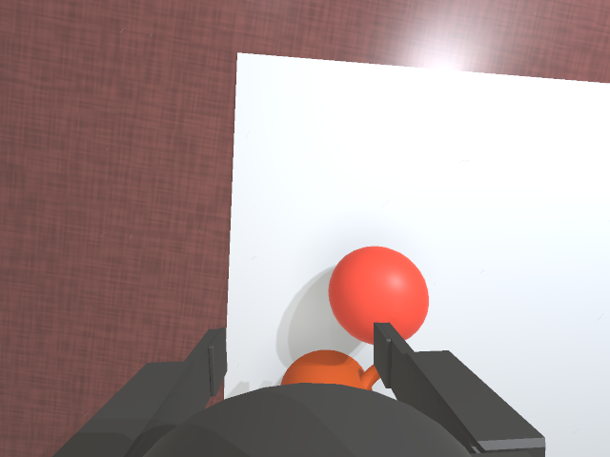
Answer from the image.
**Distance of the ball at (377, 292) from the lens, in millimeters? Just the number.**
129

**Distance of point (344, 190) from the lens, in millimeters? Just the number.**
187

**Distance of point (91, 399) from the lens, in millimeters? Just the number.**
198

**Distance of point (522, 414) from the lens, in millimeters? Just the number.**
207

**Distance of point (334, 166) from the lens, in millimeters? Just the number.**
186

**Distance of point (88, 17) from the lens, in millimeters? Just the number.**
175

